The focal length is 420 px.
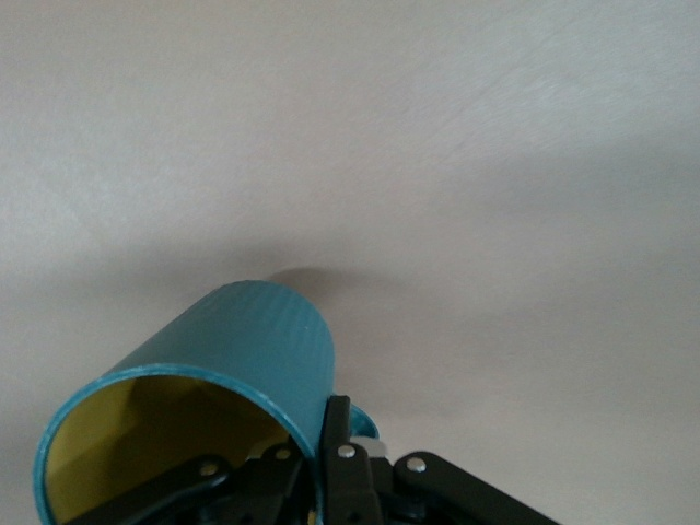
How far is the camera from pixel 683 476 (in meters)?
0.257

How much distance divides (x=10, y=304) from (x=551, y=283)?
1.041 ft

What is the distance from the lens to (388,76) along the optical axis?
219mm

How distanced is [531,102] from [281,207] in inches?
5.62

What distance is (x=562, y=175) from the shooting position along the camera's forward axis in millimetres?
225

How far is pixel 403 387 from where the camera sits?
0.829 feet

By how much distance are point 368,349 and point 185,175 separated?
0.142 meters

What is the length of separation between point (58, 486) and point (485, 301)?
20.6 centimetres

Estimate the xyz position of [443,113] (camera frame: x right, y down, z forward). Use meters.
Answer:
(0.048, -0.079, 0.222)

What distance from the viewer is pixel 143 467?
0.164 meters

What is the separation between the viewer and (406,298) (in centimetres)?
24.2

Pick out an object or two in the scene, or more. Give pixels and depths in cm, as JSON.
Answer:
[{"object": "cup", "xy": [246, 357], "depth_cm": 13.0}]

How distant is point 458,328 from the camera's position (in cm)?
24.4

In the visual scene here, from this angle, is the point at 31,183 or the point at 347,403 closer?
the point at 347,403

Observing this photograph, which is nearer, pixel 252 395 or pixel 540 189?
pixel 252 395

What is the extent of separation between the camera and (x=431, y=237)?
0.235 meters

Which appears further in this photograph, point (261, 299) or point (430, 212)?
point (430, 212)

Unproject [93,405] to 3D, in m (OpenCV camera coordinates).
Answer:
(-0.088, 0.048, 0.143)
